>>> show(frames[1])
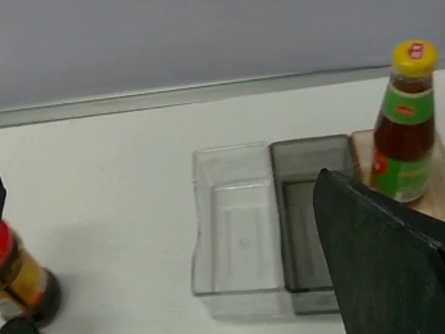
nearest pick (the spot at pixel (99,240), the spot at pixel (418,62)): the spot at pixel (418,62)
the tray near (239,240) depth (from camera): 561 mm
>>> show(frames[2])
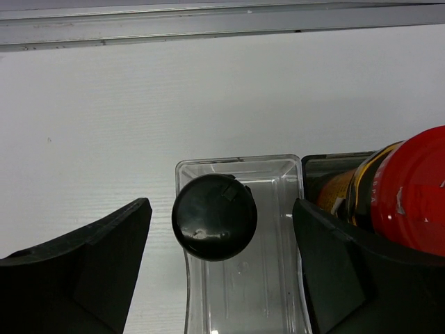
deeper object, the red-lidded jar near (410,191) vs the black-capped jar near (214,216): the black-capped jar
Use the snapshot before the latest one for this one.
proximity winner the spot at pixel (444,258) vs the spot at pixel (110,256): the spot at pixel (444,258)
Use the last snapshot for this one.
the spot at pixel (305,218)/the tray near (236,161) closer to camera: the spot at pixel (305,218)
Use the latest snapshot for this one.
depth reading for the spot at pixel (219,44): 259 mm
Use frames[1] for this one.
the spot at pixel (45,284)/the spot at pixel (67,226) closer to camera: the spot at pixel (45,284)
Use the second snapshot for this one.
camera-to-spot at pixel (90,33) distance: 275 mm
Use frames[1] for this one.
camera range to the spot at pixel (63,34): 630 mm
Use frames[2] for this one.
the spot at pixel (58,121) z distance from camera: 251 mm
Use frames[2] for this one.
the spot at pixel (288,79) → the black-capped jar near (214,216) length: 174 mm
